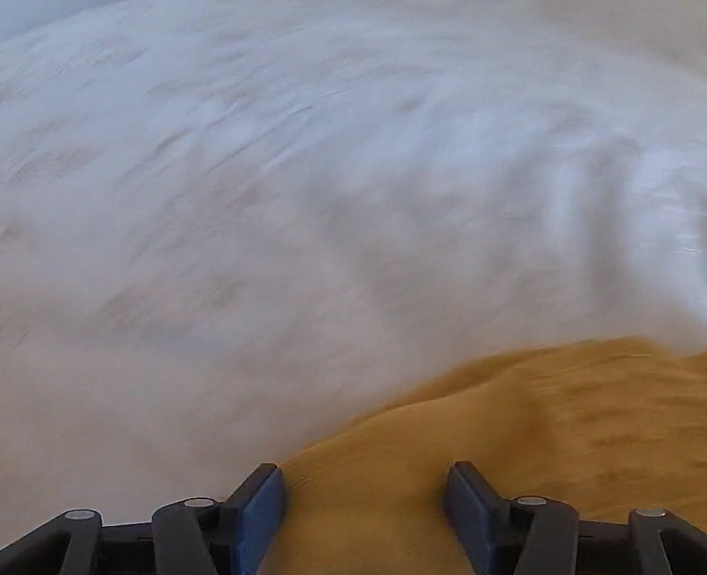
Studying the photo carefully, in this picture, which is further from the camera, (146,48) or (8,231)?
(146,48)

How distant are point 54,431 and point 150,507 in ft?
0.151

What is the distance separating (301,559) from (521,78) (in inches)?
17.67

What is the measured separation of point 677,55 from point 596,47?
0.655ft

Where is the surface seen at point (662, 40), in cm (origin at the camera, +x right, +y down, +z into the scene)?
(49.4, -42.0, 71.7)

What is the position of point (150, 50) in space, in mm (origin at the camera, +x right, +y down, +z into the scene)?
(-210, -252, 502)

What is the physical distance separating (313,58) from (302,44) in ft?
0.183

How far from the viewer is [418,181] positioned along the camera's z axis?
0.936 feet

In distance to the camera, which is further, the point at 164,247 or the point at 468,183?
the point at 468,183

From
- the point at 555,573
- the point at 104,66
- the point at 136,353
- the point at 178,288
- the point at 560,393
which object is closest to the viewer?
the point at 555,573

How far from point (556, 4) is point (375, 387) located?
0.884 metres

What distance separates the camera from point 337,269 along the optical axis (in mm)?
225

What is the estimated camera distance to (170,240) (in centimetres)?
23.8

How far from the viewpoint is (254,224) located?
249 mm

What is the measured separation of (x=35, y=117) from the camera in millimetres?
373

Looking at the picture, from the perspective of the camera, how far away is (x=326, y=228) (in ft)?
0.817

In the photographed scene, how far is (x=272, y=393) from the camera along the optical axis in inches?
6.58

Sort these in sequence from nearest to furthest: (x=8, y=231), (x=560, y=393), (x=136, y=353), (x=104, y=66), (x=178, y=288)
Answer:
(x=560, y=393), (x=136, y=353), (x=178, y=288), (x=8, y=231), (x=104, y=66)

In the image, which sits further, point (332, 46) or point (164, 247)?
point (332, 46)

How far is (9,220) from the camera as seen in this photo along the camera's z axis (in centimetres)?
25.3

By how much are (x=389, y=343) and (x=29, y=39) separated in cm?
66.0

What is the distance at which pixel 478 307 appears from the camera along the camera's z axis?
208mm

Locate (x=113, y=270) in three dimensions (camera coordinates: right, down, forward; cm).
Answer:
(-10.3, -0.9, 21.9)
